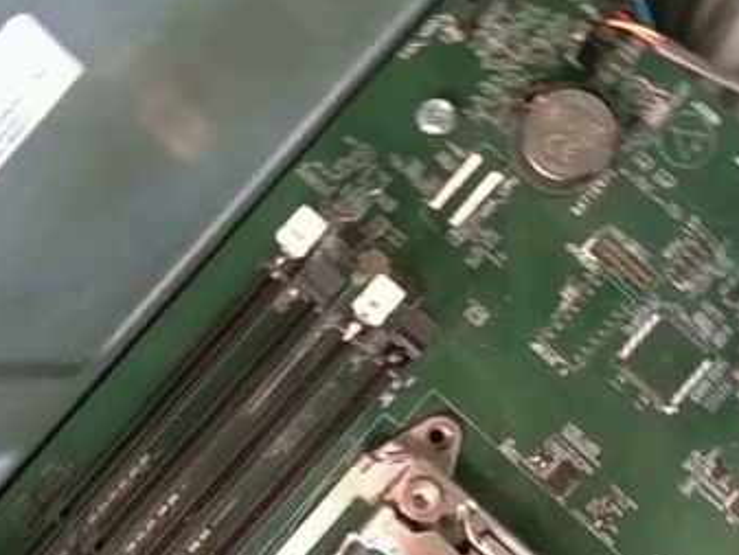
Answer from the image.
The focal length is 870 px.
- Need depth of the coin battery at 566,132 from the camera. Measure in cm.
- 18.9 cm.
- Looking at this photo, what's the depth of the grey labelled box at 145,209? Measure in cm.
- 14.0 cm.
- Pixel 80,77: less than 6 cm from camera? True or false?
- False.
